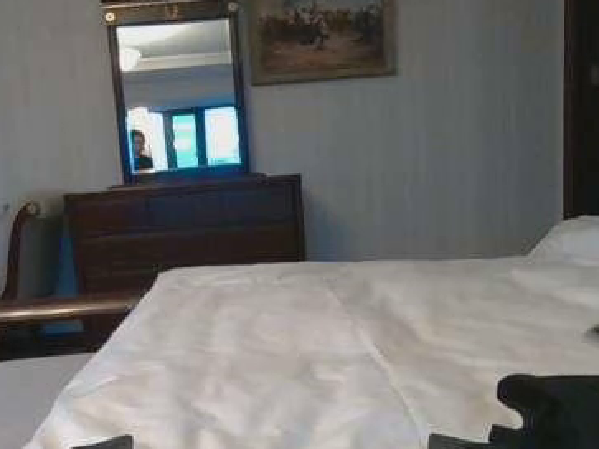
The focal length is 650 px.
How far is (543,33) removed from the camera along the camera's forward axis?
12.702 feet

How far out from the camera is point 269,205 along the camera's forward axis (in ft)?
10.621

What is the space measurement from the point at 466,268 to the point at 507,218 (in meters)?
2.472

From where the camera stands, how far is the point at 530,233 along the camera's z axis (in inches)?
154.22

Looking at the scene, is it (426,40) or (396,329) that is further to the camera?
(426,40)

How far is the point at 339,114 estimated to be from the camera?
3.752m

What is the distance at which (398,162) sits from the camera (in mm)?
3805

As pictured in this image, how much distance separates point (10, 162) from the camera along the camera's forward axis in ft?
11.641

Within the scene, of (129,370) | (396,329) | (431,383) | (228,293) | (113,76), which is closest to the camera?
(431,383)

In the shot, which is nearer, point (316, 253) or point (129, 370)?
point (129, 370)

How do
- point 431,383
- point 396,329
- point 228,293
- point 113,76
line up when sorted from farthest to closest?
point 113,76, point 228,293, point 396,329, point 431,383

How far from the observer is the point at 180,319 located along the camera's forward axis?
115.4 centimetres

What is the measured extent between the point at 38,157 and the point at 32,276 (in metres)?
0.815

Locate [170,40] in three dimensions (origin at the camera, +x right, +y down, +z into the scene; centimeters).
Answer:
(-69.7, -98.3, 358.6)

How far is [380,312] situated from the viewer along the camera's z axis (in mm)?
1070

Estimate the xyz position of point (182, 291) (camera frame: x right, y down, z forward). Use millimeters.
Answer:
(-269, 153, 1476)

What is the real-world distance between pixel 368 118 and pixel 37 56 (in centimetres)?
184.6

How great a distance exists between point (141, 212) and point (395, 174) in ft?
4.839

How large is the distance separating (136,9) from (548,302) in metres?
3.066

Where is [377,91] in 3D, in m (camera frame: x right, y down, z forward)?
(0.423, -0.729, 3.772)

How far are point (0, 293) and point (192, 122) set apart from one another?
138.1 cm

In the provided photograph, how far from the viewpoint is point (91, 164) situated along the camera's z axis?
3.600 m
